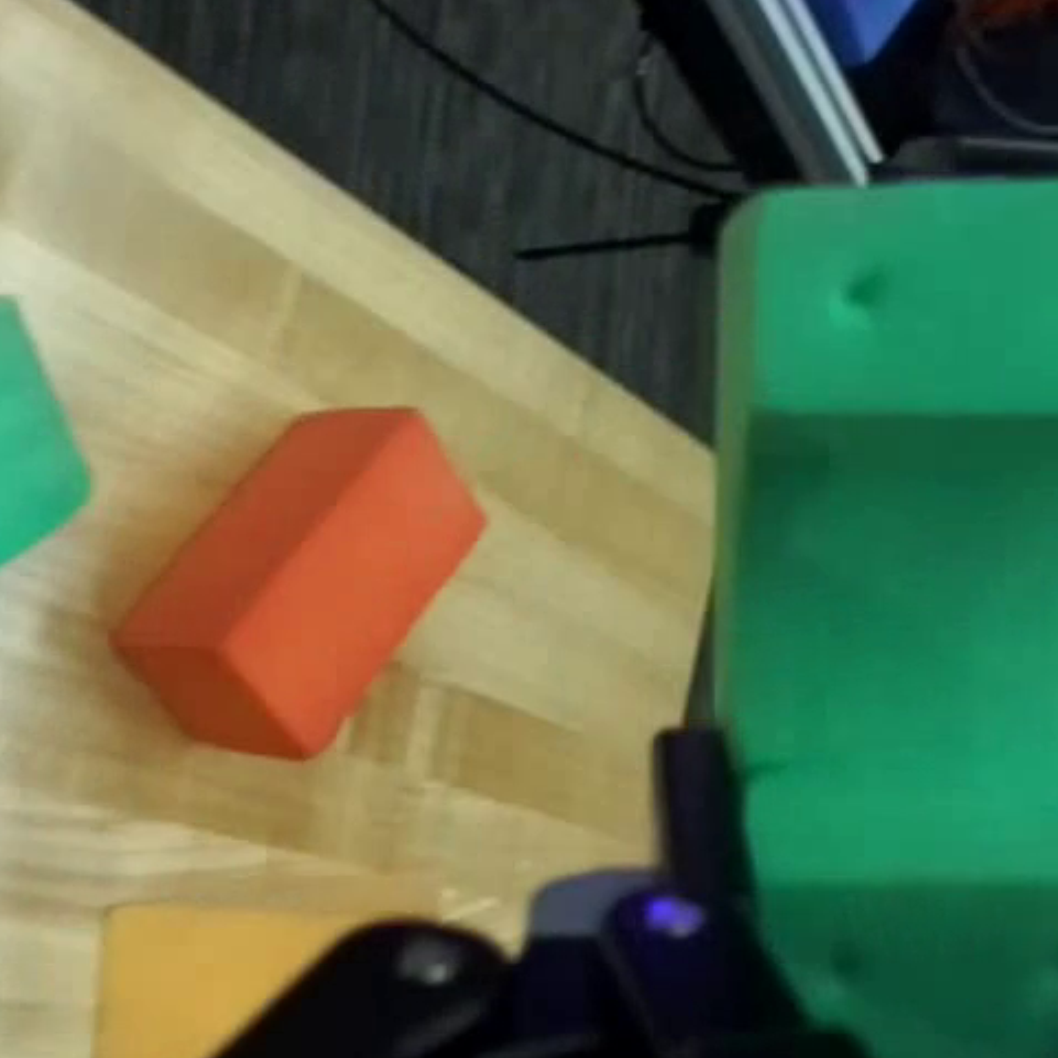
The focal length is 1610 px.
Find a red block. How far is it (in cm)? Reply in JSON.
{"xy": [260, 634], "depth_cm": 32.6}
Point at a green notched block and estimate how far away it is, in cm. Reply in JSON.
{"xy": [955, 315], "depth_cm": 13.9}
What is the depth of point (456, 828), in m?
0.432
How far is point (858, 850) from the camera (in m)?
0.147
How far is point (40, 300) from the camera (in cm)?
32.4
